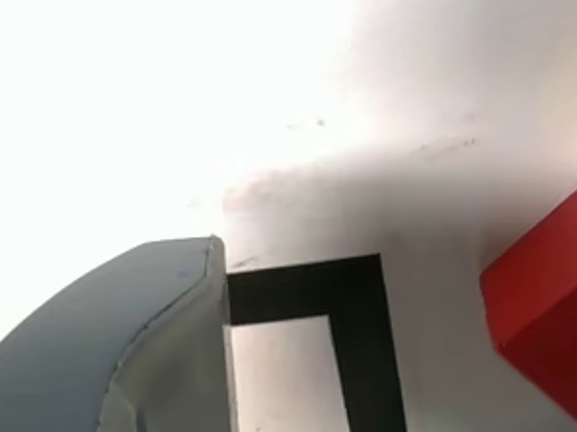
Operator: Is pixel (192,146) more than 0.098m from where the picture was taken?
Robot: Yes.
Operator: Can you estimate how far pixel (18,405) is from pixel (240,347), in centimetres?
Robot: approx 15.6cm
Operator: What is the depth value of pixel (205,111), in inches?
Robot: 8.1in from the camera.
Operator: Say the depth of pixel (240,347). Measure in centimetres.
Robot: It's roughly 23.5cm from the lens.
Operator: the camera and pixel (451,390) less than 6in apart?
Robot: No.
